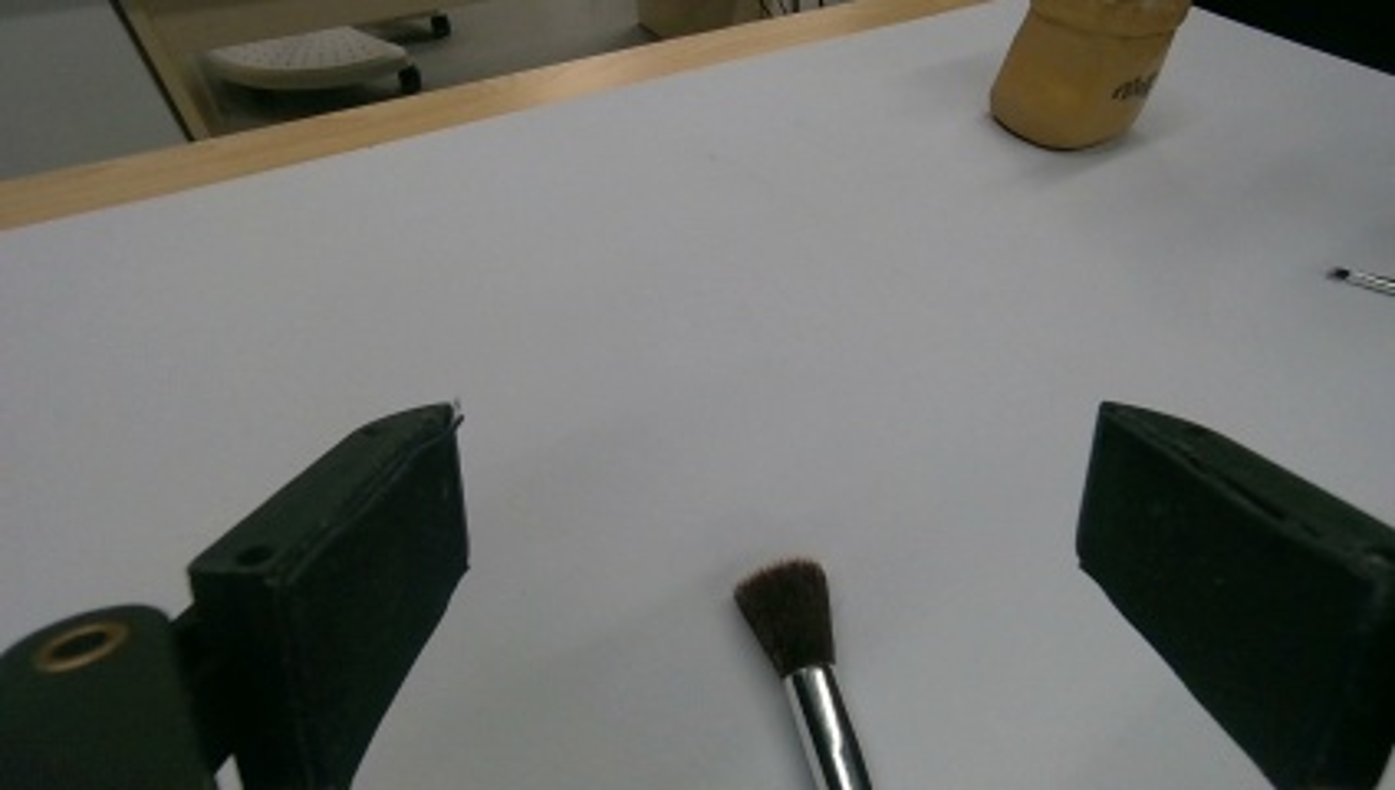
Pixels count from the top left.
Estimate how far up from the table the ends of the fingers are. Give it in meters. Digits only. 0.101
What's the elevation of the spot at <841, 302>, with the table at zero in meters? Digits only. 0.000
